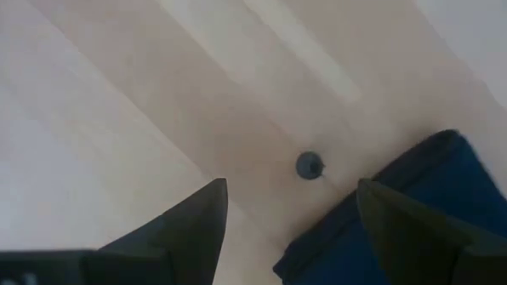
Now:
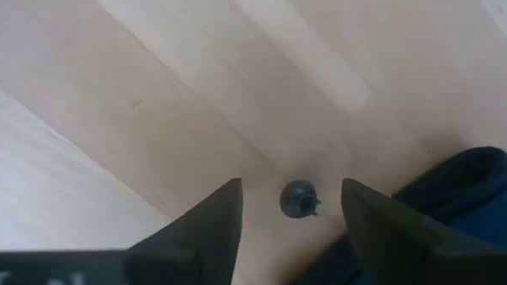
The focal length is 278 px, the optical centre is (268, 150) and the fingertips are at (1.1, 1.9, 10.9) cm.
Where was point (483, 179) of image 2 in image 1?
[439, 151]
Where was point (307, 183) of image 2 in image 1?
[315, 154]
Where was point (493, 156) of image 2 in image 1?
[449, 134]
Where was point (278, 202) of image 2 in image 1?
[294, 167]
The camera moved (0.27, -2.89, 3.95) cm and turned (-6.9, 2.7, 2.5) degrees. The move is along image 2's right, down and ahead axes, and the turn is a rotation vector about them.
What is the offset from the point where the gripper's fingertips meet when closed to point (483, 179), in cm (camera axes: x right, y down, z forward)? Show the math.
Match in image 1: (439, 151)
Lens distortion: small
With the camera's turn undone = (439, 151) rotated by (6.9, -2.7, -2.5) degrees = (422, 111)
Shift in y = 111 − 179 = -68 px
Pixels from centre = 111 − 150 = -39 px
Depth = (focal length × move down − pixels from centre × move ahead) / shift = (278 × (-2.89) − (-39) × 3.95) / (-68) = (-803.42 − (-154.05)) / (-68) = -649.37 / (-68) = 9.5 cm
Right of the camera = (x − centre x) × depth / focal length = (483 − 268) × 9.5 / 278 = 7.3 cm
Down from the camera = (y − centre y) × depth / focal length = (179 − 150) × 9.5 / 278 = 1.0 cm
From the fingertips = (right, down, depth) − fingertips = (7.3, 1.0, 9.5) − (1.1, 1.9, 10.9) = (6.2, -0.9, -1.4) cm
Would closing now pinch that exact spot? no
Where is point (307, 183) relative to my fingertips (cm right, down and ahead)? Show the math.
Match in image 1: (315, 154)
Lens distortion: small
With the camera's turn undone = (315, 154) rotated by (6.9, -2.7, -2.5) degrees = (301, 119)
Shift in y = 119 − 183 = -64 px
Pixels from centre = 119 − 150 = -31 px
Depth = (focal length × move down − pixels from centre × move ahead) / shift = (278 × (-2.89) − (-31) × 3.95) / (-64) = (-803.42 − (-122.45)) / (-64) = -680.97 / (-64) = 10.6 cm
Right of the camera = (x − centre x) × depth / focal length = (307 − 268) × 10.6 / 278 = 1.5 cm
Down from the camera = (y − centre y) × depth / focal length = (183 − 150) × 10.6 / 278 = 1.3 cm
From the fingertips = (right, down, depth) − fingertips = (1.5, 1.3, 10.6) − (1.1, 1.9, 10.9) = (0.4, -0.6, -0.3) cm
Would closing now pinch that exact spot? yes
